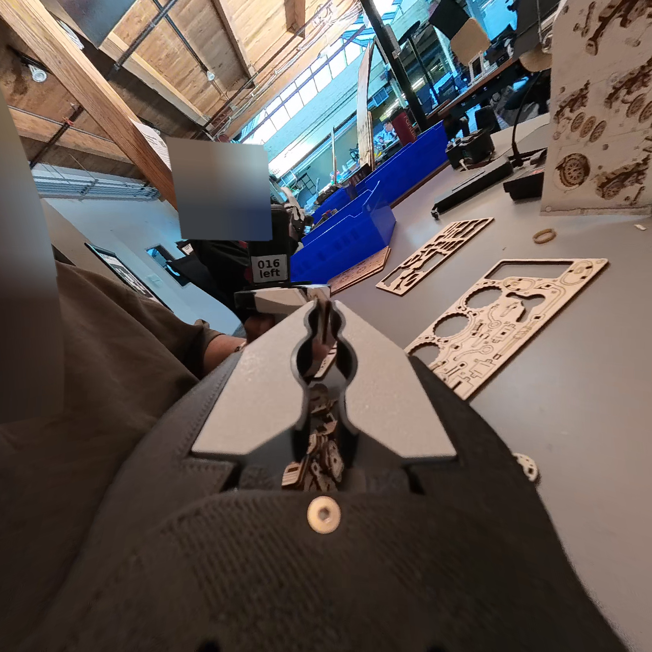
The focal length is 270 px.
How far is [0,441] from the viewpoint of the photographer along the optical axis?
0.623ft

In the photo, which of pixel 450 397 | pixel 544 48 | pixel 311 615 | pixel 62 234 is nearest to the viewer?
pixel 311 615

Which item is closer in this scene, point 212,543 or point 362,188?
point 212,543

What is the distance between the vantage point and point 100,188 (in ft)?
13.352

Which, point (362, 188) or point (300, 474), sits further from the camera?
point (362, 188)

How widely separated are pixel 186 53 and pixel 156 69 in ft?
1.674

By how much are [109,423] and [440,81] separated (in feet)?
18.953

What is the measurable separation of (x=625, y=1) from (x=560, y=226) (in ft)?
0.497

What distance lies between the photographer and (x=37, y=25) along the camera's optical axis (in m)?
1.482

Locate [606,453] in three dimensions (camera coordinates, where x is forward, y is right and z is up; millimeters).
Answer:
(126, 129, -59)

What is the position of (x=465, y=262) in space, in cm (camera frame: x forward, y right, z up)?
(33.5, 17.1, 7.8)

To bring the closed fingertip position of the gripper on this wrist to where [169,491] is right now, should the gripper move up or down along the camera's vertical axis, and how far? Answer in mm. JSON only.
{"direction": "down", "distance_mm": 49}

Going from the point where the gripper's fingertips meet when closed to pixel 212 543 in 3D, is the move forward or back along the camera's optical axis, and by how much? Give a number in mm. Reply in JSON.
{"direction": "back", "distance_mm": 107}

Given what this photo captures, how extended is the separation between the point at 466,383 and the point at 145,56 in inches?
207.81

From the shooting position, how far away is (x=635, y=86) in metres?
0.193

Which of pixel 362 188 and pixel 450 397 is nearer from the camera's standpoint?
pixel 450 397

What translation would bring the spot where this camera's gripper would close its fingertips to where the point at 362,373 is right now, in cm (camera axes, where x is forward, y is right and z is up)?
(-6.5, 1.2, -3.0)

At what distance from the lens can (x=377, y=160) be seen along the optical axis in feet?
10.816

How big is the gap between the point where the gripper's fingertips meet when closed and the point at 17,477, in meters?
0.241

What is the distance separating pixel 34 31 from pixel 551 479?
274.9 centimetres

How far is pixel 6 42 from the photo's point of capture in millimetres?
2342

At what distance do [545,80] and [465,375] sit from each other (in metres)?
2.520

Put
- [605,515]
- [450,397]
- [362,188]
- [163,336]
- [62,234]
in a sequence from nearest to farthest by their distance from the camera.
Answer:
[450,397] < [605,515] < [163,336] < [362,188] < [62,234]

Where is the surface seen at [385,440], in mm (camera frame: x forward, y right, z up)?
(67, 15, -28)

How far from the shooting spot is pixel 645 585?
9.5 cm

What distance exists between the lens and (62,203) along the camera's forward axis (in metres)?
3.537

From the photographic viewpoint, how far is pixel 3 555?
0.533 ft
